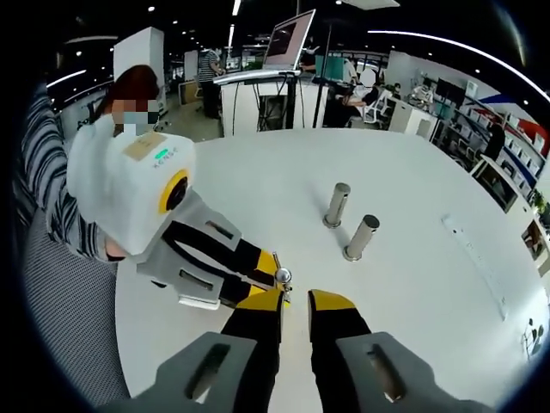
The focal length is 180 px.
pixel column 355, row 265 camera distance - 20.7 centimeters.
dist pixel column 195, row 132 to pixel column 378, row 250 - 300.7 centimeters.
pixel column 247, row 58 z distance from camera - 308.0 centimeters.
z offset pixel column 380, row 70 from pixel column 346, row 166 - 317.4 centimeters.
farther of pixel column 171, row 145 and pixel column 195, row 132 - Pixel column 195, row 132.
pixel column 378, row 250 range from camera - 22.3 centimeters.
